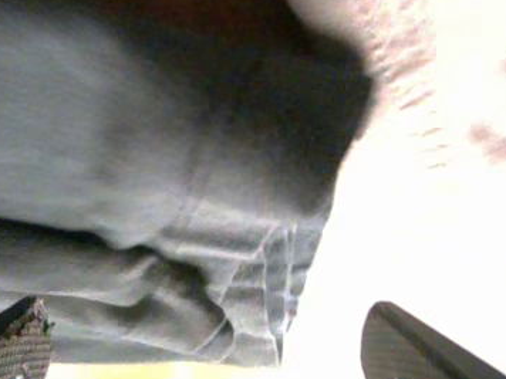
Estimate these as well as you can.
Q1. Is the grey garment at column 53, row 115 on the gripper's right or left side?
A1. left

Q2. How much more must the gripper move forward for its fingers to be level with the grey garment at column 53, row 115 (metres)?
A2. 0.020

